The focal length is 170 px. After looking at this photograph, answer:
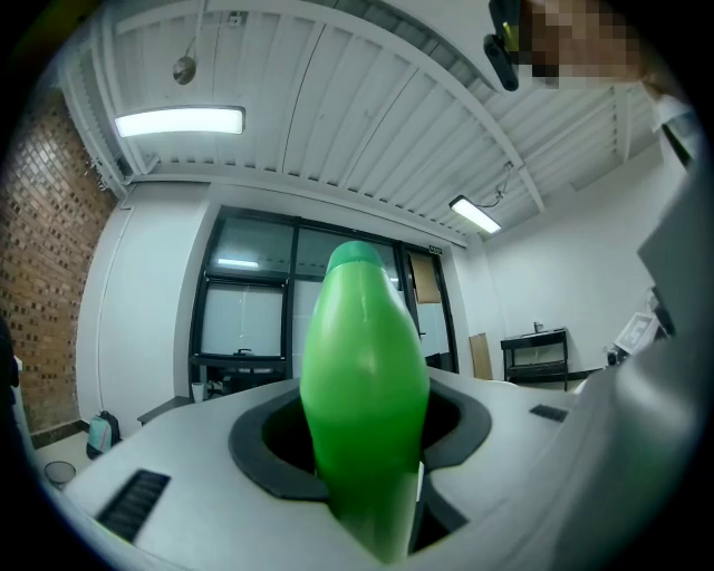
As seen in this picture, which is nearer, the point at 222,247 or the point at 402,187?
the point at 222,247

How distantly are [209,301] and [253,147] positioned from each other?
60.56 inches

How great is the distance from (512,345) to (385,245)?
98.09 inches

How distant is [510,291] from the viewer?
2368 millimetres

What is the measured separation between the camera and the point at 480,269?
274.7 cm

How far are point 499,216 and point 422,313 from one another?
214.4cm

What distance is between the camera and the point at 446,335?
253.3cm

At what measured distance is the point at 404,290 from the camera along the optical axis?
2405 mm

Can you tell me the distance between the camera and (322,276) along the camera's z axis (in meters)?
1.93

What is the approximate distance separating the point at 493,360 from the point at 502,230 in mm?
2355

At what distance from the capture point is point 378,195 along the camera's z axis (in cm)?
202.1

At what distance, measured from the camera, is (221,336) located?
126.1 cm

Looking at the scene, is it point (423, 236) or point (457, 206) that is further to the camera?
point (423, 236)

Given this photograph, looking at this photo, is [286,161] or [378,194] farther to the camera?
[378,194]

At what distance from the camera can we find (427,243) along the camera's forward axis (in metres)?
2.71

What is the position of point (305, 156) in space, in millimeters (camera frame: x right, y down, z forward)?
(-532, -1267, 1421)

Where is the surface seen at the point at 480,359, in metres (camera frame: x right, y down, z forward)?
(1.949, 1.227, 2.240)

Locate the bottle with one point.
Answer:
(365,384)
